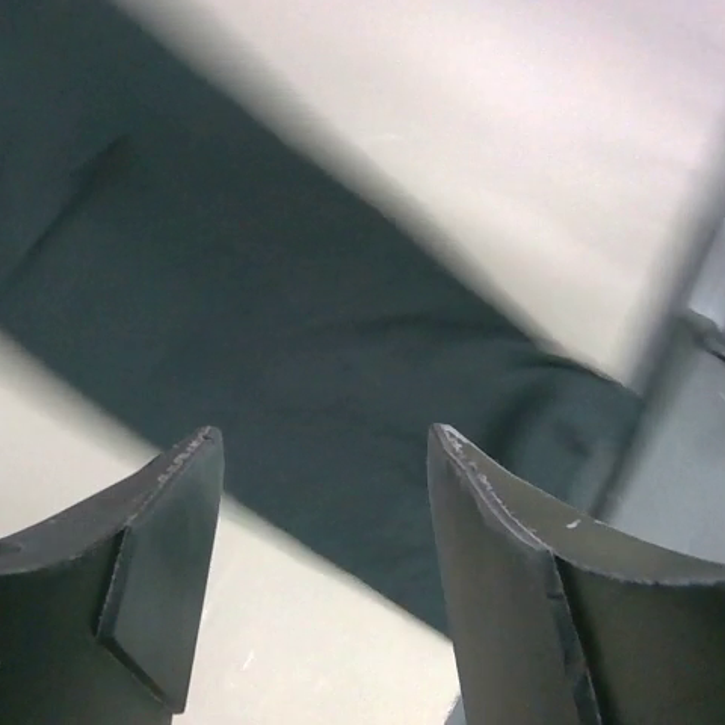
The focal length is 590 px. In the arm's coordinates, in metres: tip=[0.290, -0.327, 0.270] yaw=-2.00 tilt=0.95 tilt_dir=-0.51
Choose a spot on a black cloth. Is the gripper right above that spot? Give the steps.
Black cloth: at (281, 301)
Going straight down, the gripper lands at: (288, 419)
Offset right in the picture ≈ -0.005 m
Offset up in the picture ≈ 0.079 m
Picture right, in the arm's axes = (cos(yaw), sin(yaw)) = (cos(-2.00), sin(-2.00)) = (-0.416, -0.909)
Picture up, in the arm's axes = (-sin(yaw), cos(yaw)) = (0.909, -0.416)
Move = offset right · picture right + offset up · picture up = -0.005 · (-0.416, -0.909) + 0.079 · (0.909, -0.416) = (0.074, -0.028) m
New position = tip + move = (0.290, -0.327) + (0.074, -0.028) = (0.364, -0.355) m
Distance to move = √(0.074² + (-0.028)²) = 0.079 m
Lined up (within 0.02 m)? 0.079 ≥ 0.02, so no
